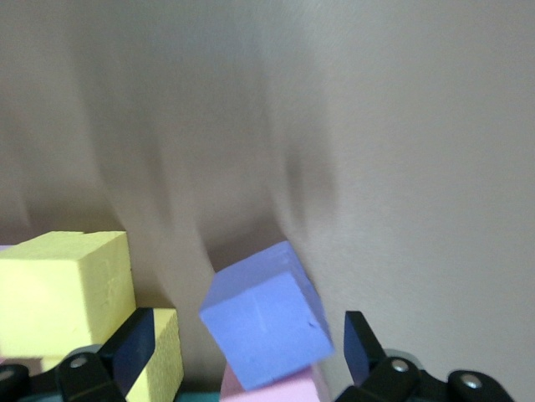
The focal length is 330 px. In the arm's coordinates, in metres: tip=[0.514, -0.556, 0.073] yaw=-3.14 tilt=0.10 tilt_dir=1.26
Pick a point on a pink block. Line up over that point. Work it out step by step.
Pink block: pixel (305, 385)
Going straight down, the gripper lands at: (249, 327)
Gap right in the image ~ 0.029 m
Gap up in the image ~ -0.033 m
Image right, in the arm's axes = (cos(yaw), sin(yaw)) = (cos(-3.14), sin(-3.14)) = (-1.000, -0.002)
Image up, in the arm's axes = (-sin(yaw), cos(yaw)) = (0.002, -1.000)
Move = gap right * image right + gap up * image up = 0.029 * (-1.000, -0.002) + (-0.033) * (0.002, -1.000) = (-0.029, 0.033) m
Goal = tip + move = (0.514, -0.556) + (-0.029, 0.033) = (0.485, -0.523) m
Distance to move = sqrt((-0.029)**2 + 0.033**2) = 0.044 m
Lined up already (within 0.02 m)? 0.044 >= 0.02, so no
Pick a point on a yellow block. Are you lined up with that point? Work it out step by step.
Yellow block: pixel (68, 289)
Going straight down, the gripper lands at: (249, 327)
Gap right in the image ~ -0.105 m
Gap up in the image ~ 0.012 m
Image right, in the arm's axes = (cos(yaw), sin(yaw)) = (cos(-3.14), sin(-3.14)) = (-1.000, -0.002)
Image up, in the arm's axes = (-sin(yaw), cos(yaw)) = (0.002, -1.000)
Move = gap right * image right + gap up * image up = -0.105 * (-1.000, -0.002) + 0.012 * (0.002, -1.000) = (0.105, -0.012) m
Goal = tip + move = (0.514, -0.556) + (0.105, -0.012) = (0.619, -0.568) m
Distance to move = sqrt(0.105**2 + (-0.012)**2) = 0.106 m
Lined up (within 0.02 m)? 0.106 >= 0.02, so no
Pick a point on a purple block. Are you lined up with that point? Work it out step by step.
Purple block: pixel (262, 313)
Going straight down, the gripper lands at: (249, 327)
Gap right in the image ~ 0.007 m
Gap up in the image ~ 0.008 m
Image right, in the arm's axes = (cos(yaw), sin(yaw)) = (cos(-3.14), sin(-3.14)) = (-1.000, -0.002)
Image up, in the arm's axes = (-sin(yaw), cos(yaw)) = (0.002, -1.000)
Move = gap right * image right + gap up * image up = 0.007 * (-1.000, -0.002) + 0.008 * (0.002, -1.000) = (-0.007, -0.008) m
Goal = tip + move = (0.514, -0.556) + (-0.007, -0.008) = (0.507, -0.564) m
Distance to move = sqrt((-0.007)**2 + (-0.008)**2) = 0.011 m
Lined up (within 0.02 m)? 0.011 < 0.02, so yes
